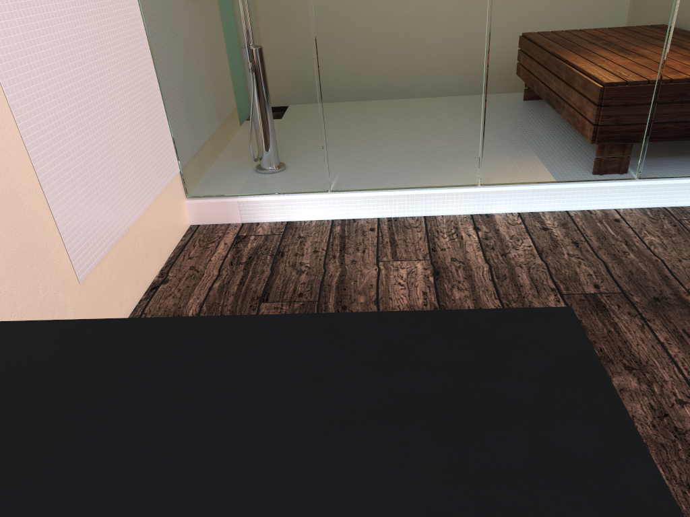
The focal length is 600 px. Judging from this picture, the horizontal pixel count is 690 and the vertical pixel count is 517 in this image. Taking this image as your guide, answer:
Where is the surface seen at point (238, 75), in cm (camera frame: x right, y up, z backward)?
(-44, 86, -248)

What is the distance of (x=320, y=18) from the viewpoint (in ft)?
7.74

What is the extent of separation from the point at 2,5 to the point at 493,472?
1.68m

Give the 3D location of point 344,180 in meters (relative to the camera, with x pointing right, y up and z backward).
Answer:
(0.00, 0.46, -2.71)

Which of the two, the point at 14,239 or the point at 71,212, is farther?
the point at 71,212

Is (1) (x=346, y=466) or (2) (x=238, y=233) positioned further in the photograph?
(2) (x=238, y=233)

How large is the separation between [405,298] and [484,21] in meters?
1.15

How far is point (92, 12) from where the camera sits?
198cm

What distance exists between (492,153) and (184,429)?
2375 mm

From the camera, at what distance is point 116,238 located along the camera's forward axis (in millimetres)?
2056

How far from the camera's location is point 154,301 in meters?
2.22

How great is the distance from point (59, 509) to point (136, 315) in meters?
1.82

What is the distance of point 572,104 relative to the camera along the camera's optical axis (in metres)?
2.48

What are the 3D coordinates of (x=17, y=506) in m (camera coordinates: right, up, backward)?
(-0.23, -0.15, -0.41)

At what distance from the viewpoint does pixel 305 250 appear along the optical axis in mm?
2518

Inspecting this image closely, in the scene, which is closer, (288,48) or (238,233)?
(288,48)

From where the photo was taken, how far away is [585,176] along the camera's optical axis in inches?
104

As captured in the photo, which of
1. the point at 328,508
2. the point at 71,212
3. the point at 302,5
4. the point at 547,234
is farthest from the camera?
the point at 547,234

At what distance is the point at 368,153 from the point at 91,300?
4.38 feet

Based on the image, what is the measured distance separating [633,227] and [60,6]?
227 cm

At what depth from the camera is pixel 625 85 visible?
7.96 feet

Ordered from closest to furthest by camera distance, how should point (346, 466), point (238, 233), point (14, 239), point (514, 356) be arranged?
point (346, 466) < point (514, 356) < point (14, 239) < point (238, 233)

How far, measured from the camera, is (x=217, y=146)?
2.65m
